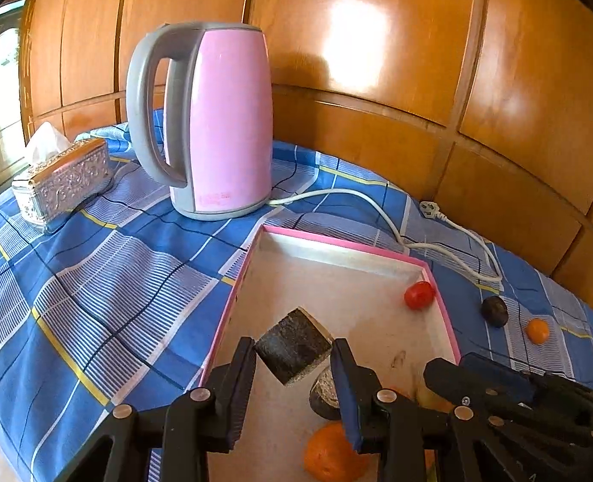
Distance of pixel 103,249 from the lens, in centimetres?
25.3 centimetres
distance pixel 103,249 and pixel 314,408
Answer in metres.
0.284 metres
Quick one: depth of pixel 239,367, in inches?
3.4 inches
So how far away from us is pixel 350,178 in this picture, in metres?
0.441 metres
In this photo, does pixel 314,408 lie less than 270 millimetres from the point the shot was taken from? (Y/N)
Y
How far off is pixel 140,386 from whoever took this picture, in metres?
0.139 metres
